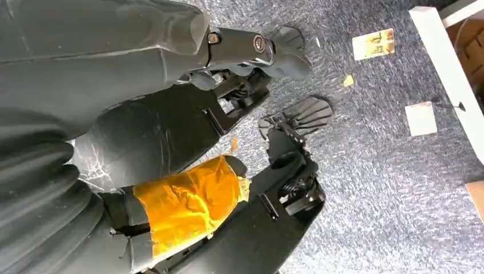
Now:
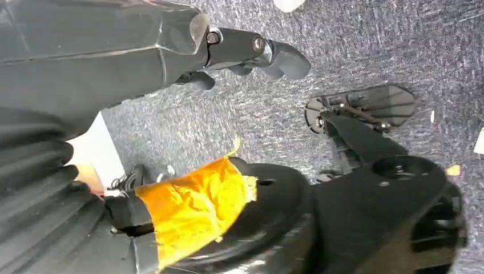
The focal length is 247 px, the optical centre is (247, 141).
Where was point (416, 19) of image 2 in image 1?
out of view
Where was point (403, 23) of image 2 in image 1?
out of view
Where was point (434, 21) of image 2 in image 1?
out of view
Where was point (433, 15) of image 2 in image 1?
out of view
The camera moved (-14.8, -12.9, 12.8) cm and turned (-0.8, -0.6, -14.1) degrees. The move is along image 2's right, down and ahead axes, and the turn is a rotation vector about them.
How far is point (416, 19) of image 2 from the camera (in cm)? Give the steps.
Same point in image 1: out of view, so can't triangulate
Estimated depth ≈ 42.7 cm
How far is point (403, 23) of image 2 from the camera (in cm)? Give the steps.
Same point in image 1: out of view, so can't triangulate
Estimated depth ≈ 43.8 cm
